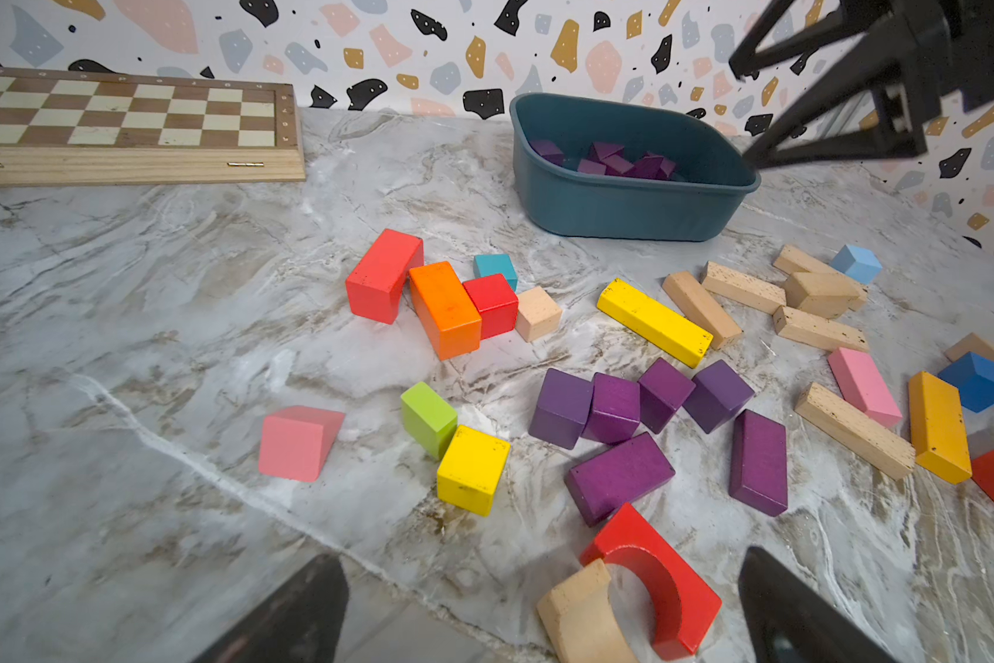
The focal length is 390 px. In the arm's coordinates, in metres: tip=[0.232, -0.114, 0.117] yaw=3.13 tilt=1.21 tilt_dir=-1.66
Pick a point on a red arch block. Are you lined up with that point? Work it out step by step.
Red arch block: pixel (662, 578)
Going straight down, the gripper lands at: (493, 643)
Gap right in the image ≈ 0.076 m
Gap up in the image ≈ 0.022 m
Image right, in the arm's axes = (cos(yaw), sin(yaw)) = (cos(3.13), sin(3.13)) = (-1.000, 0.012)
Image up, in the arm's axes = (-sin(yaw), cos(yaw)) = (-0.012, -1.000)
Move = gap right × image right + gap up × image up = 0.076 × (-1.000, 0.012) + 0.022 × (-0.012, -1.000) = (-0.076, -0.021) m
New position = tip + move = (0.232, -0.114) + (-0.076, -0.021) = (0.156, -0.135) m
Length of the move = √((-0.076)² + (-0.021)²) = 0.079 m
Lined up (within 0.02 m)? 0.079 ≥ 0.02, so no
